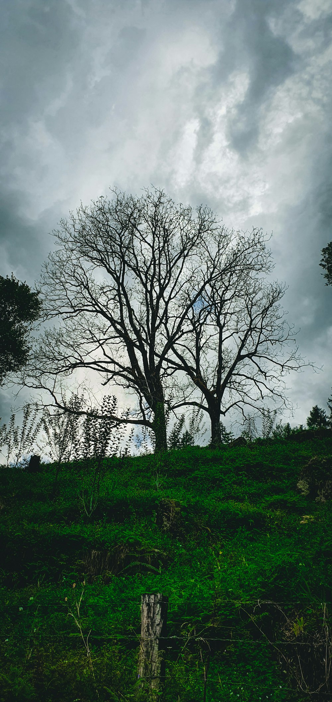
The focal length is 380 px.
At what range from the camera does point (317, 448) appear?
12219 mm

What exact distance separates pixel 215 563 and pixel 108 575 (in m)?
1.62

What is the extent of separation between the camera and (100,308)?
689 inches

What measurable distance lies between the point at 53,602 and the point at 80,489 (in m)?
4.78

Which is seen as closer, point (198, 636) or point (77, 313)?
point (198, 636)

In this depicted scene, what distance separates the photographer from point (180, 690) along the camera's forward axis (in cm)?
300

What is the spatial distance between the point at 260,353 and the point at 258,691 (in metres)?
14.3

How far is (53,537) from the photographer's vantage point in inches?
266

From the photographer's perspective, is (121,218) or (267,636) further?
(121,218)

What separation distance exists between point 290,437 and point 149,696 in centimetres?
1261

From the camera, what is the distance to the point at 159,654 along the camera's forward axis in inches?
110

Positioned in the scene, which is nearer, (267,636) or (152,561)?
(267,636)

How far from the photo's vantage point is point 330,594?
3994 millimetres

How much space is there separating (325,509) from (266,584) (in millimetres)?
3986

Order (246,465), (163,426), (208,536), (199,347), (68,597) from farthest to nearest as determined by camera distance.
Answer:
(199,347) > (163,426) > (246,465) > (208,536) > (68,597)

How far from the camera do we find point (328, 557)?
495 centimetres

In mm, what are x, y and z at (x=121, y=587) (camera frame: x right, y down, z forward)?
(-618, 3274, 5293)

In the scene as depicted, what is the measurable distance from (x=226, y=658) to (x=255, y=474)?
7.12 m

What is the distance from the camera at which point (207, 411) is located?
15.9 m

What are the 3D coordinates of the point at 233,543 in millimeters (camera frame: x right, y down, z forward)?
(1187, 3377, 6723)

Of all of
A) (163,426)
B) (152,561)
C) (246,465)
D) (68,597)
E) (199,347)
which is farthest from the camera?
(199,347)

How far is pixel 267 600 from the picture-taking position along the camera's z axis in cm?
418

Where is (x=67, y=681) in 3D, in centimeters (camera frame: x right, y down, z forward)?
(-72, 243, 281)
